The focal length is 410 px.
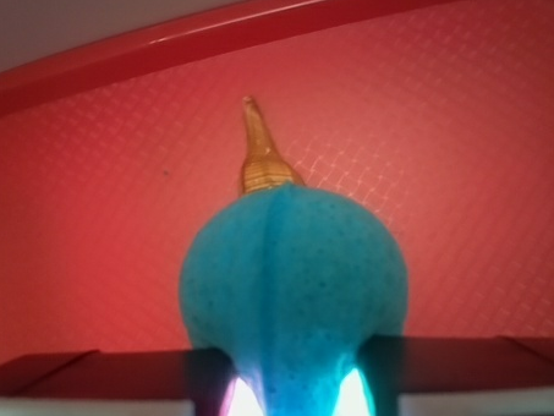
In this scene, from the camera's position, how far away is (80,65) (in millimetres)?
228

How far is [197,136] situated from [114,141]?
0.162 feet

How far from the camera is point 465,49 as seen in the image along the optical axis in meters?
0.22

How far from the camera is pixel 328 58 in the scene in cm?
22.7

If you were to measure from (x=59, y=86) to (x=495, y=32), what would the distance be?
0.25 meters

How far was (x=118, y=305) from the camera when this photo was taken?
0.23 m

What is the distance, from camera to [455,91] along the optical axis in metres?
0.22

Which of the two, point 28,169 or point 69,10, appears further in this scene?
point 28,169

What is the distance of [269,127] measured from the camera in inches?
8.93

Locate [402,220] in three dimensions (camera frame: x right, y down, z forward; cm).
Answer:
(6.8, 0.7, 21.6)

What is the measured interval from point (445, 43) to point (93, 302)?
24.7 centimetres

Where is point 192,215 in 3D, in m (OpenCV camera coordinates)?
(-0.047, 0.004, 0.226)

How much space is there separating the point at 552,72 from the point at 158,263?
24.4 cm

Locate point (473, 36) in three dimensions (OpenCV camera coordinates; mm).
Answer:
(109, -96, 221)

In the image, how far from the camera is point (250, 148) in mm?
214

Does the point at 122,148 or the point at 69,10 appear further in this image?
the point at 122,148

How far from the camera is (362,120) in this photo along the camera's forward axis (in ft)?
0.73

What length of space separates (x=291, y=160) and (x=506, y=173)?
0.384 feet

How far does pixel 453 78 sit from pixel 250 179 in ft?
0.41

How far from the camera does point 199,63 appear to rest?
23.3 centimetres
